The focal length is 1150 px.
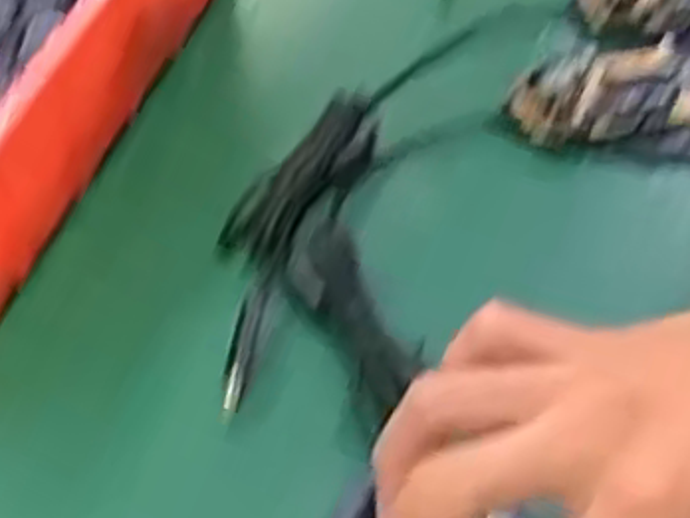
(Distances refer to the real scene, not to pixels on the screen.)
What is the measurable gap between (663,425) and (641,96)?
0.23 m

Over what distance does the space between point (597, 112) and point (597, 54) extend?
3.0 centimetres

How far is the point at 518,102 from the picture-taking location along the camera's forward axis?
527 mm

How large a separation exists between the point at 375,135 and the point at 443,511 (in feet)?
0.73

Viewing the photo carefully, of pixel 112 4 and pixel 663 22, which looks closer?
pixel 112 4

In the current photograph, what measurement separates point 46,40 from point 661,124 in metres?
0.28

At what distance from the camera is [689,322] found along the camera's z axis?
0.35 meters

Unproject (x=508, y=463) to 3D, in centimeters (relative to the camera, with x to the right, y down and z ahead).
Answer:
(4.4, 5.6, 32.9)

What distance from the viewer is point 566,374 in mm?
341

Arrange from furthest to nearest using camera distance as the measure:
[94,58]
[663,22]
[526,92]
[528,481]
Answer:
[663,22], [526,92], [94,58], [528,481]

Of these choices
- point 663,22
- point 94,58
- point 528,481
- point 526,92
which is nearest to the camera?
point 528,481

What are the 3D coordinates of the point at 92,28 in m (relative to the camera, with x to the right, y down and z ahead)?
(-0.106, -0.097, 0.473)

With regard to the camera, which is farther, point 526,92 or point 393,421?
point 526,92

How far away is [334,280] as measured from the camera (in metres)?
0.44

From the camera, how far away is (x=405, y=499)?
1.116 feet

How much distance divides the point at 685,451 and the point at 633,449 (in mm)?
12

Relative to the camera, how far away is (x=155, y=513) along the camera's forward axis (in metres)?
0.44

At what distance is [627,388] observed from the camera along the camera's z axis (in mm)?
331

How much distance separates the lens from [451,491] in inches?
13.12

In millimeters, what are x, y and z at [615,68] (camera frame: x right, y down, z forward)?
(123, -88, 547)

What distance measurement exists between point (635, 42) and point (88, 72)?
10.08 inches

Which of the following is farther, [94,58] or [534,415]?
[94,58]

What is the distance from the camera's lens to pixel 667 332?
346 mm
